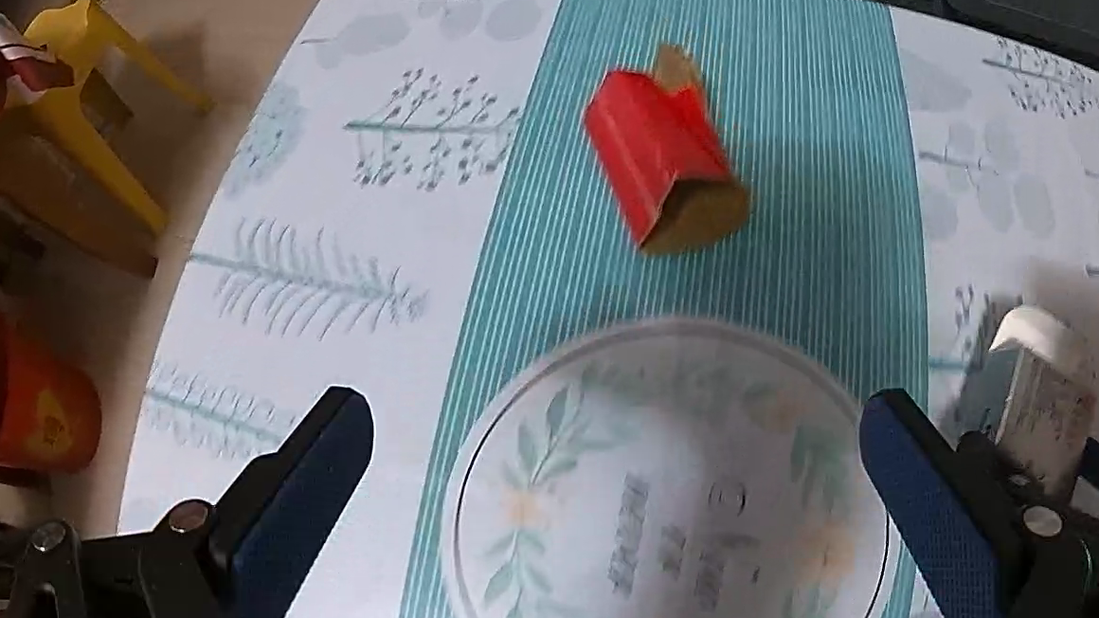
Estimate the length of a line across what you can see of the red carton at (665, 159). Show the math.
Real span ≈ 9.0 cm
Edge pixels: (628, 69), (701, 246)
Span in the image = √((701 - 628)² + (246 - 69)²) = 191 px
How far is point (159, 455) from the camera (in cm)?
22.2
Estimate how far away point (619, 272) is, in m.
0.272
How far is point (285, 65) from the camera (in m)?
0.335
